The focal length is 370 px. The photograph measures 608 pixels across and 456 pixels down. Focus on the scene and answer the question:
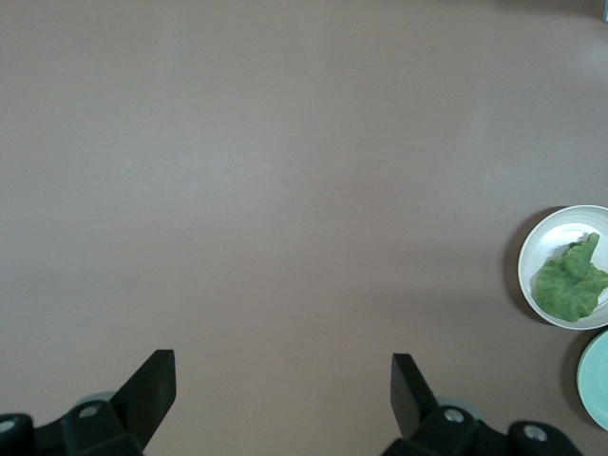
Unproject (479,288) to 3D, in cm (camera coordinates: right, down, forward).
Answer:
(28.5, 9.3, 60.7)

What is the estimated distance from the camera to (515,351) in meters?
0.61

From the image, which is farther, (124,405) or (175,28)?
(175,28)

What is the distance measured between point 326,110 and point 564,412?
2.109ft

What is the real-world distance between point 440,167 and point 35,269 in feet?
2.35

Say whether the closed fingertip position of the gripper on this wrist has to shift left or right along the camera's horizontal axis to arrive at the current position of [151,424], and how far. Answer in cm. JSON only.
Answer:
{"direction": "left", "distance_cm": 4.4}

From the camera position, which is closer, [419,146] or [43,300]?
[419,146]

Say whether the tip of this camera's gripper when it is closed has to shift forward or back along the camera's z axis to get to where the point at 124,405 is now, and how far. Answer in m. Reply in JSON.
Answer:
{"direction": "back", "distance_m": 0.050}

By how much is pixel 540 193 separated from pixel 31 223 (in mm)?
861

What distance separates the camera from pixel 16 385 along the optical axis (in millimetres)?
660

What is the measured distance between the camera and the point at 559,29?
57.2 cm

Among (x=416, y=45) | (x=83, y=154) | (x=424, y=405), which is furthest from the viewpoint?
(x=83, y=154)

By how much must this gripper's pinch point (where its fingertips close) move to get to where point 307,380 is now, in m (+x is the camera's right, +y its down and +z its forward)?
(0.011, 0.193, 0.468)

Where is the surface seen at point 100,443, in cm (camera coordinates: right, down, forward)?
(-5.0, 5.1, 8.8)

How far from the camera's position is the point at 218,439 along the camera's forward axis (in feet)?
2.12

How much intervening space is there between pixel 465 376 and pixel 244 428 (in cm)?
39.3

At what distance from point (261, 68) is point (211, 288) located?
37.5 cm

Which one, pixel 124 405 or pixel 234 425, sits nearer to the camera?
pixel 124 405

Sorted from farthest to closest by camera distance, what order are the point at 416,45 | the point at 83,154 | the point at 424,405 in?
the point at 83,154 → the point at 416,45 → the point at 424,405

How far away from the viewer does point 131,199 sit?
0.63 m

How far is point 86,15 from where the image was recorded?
1.996ft

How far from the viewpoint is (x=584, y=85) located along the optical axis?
1.890ft

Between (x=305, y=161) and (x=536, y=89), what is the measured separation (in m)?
0.38

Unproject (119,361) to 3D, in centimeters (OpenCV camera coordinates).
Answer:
(-33.3, 22.9, 64.7)

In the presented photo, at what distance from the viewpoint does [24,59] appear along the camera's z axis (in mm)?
618

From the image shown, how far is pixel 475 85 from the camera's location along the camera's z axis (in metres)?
0.58

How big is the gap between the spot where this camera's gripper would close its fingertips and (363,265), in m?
0.46
